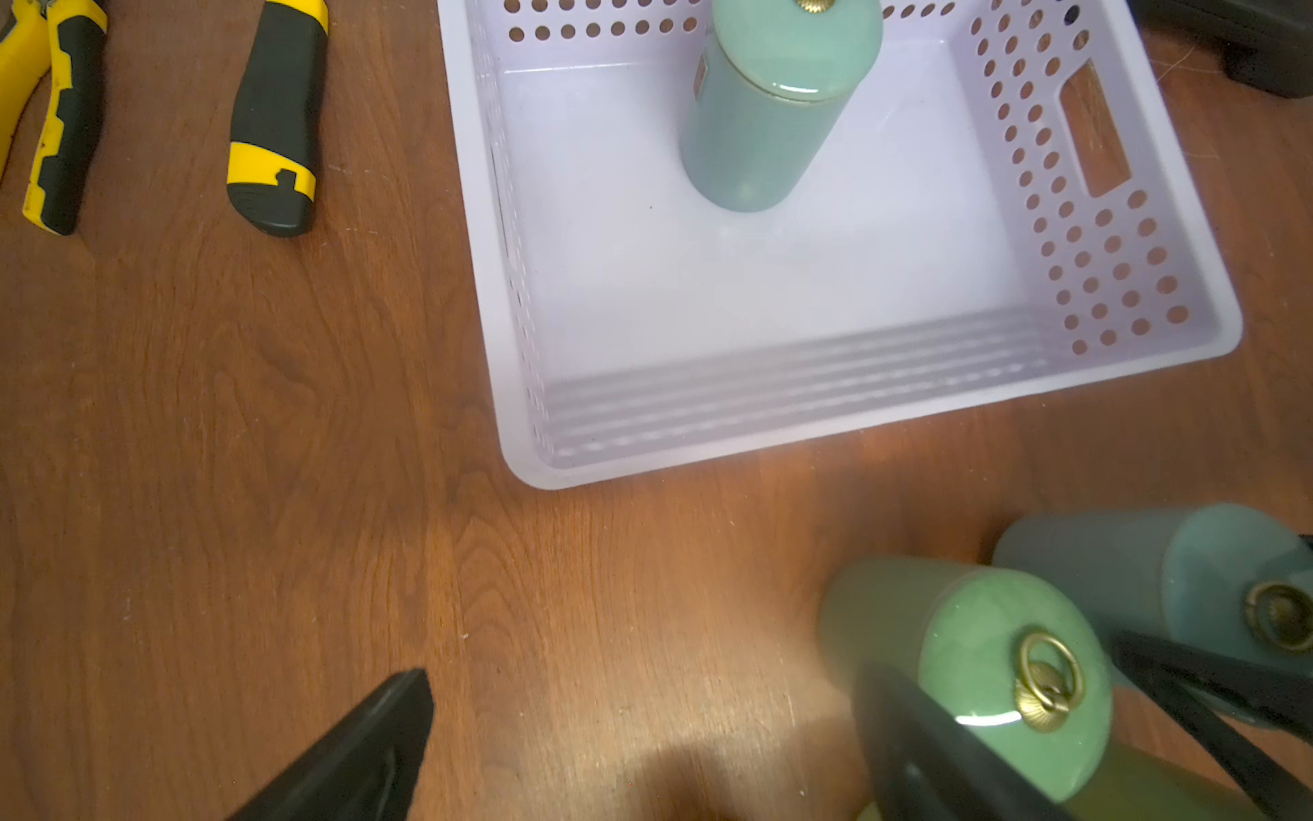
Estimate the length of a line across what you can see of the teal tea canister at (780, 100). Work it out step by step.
Actual size ≈ 7.2 cm
Edges: (694, 80), (839, 114)
Size in the image = sqrt((839 - 694)^2 + (114 - 80)^2) = 149 px
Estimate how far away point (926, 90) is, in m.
0.312
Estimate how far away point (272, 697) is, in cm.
21.7
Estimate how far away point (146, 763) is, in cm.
20.7
